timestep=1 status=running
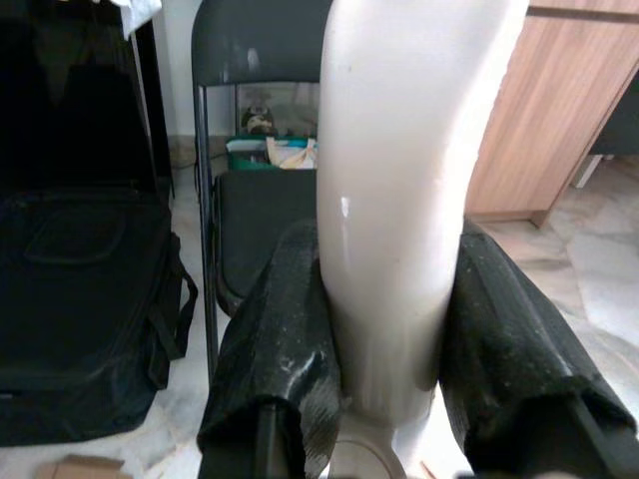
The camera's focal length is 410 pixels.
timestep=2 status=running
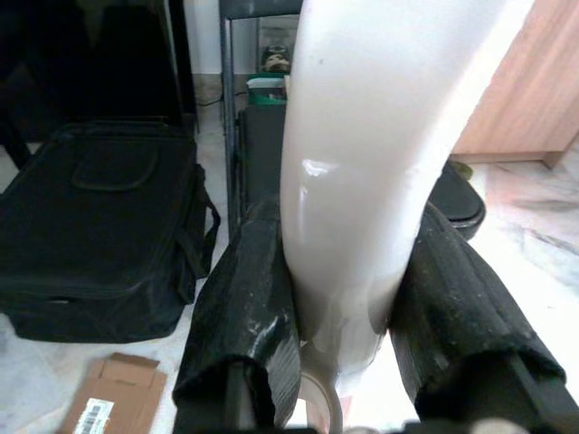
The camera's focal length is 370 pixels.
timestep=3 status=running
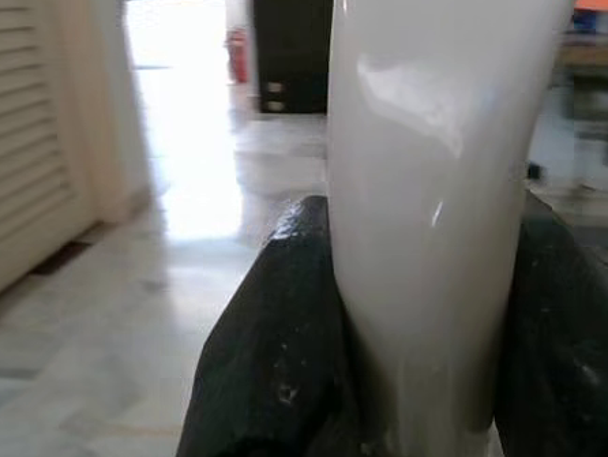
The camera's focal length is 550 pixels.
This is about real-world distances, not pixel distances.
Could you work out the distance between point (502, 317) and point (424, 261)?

1.3 centimeters

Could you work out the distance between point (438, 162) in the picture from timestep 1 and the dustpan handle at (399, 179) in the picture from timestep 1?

0.6 centimeters

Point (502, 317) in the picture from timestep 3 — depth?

6.2 centimeters

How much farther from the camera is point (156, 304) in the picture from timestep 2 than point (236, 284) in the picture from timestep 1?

15.4 centimeters

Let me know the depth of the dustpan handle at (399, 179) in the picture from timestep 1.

5.6 centimeters

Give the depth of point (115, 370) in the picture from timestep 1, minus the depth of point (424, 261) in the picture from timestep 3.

56.9 centimeters

